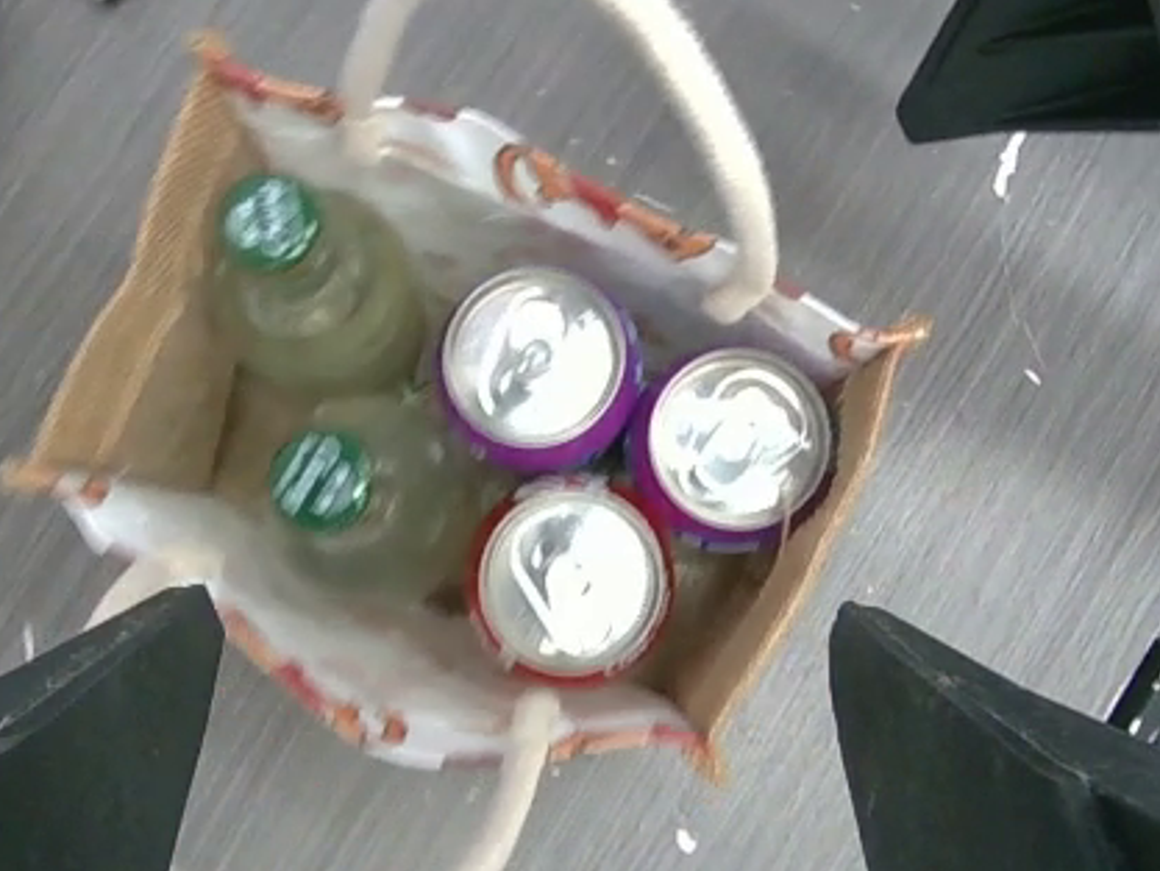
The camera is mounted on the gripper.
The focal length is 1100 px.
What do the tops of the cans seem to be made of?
Shiny metal
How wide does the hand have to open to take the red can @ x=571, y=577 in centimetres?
5.9 cm
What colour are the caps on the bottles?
Green
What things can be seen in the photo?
A bag with rope-like handles holds two bottles and three cans on a grey floor, with dark gripper fingers at the edges.
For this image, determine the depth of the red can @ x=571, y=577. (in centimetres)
31.8 cm
